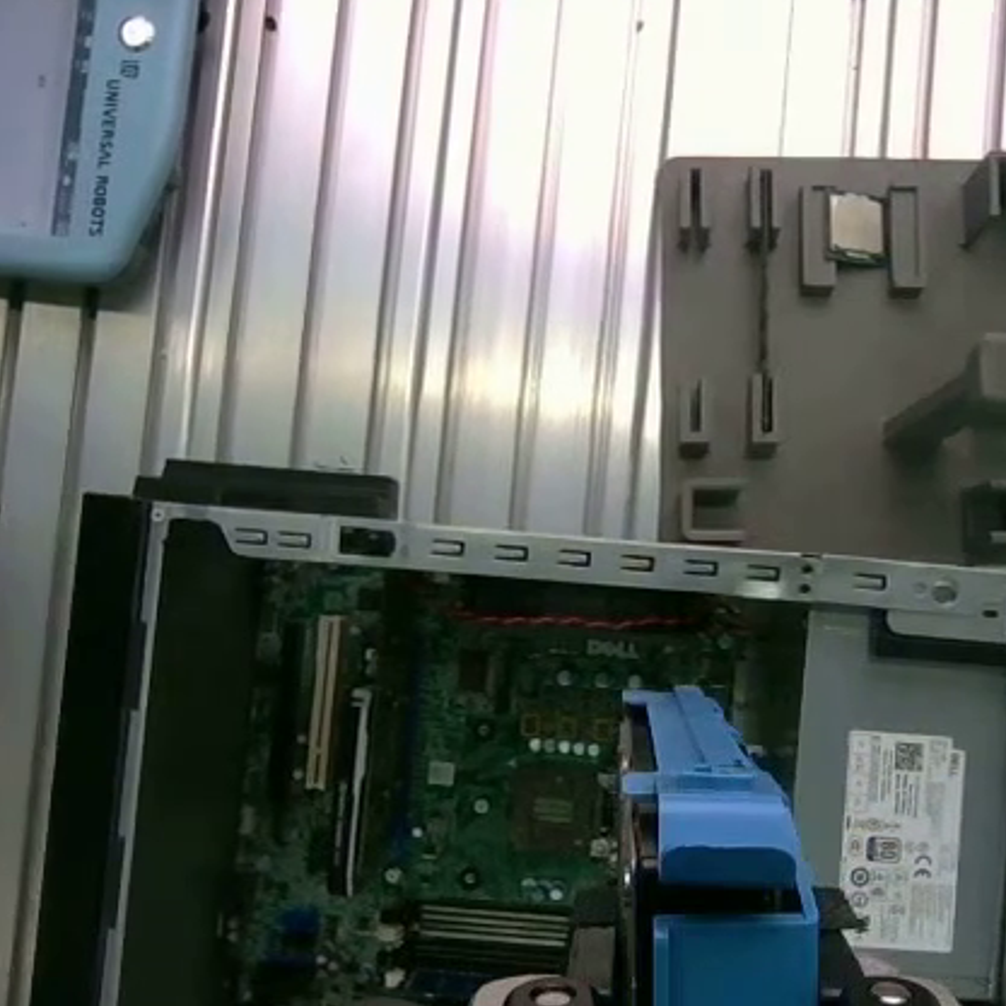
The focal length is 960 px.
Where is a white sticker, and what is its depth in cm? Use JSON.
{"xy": [901, 775], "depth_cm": 34.7}
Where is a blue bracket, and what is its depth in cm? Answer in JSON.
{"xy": [734, 963], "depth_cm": 12.2}
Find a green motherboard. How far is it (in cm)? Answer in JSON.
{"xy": [435, 756], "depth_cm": 48.5}
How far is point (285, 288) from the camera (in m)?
0.513
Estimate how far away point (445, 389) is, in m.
0.511
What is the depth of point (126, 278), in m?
0.511
